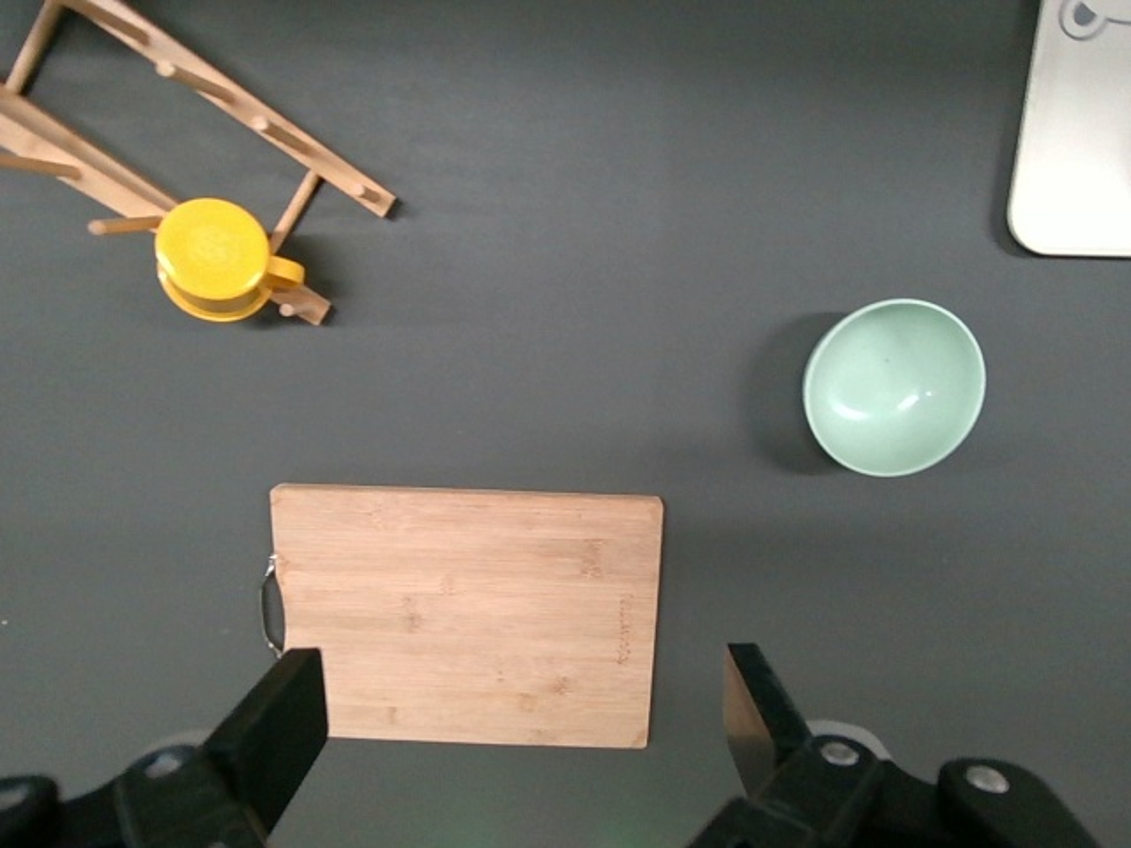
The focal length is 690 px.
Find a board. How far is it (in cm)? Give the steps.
Position in the image: (472, 617)
Opposite edges: (285, 610), (656, 622)
Size in the image = sqrt((656 - 285)**2 + (622 - 610)**2) = 371 px
Real size ~ 32.6 cm
Distance = focal length * real size / size in the image = 690 * 32.6 / 371 = 60.6 cm
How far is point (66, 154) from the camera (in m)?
0.478
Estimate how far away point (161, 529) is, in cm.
59.8
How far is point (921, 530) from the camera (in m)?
0.593
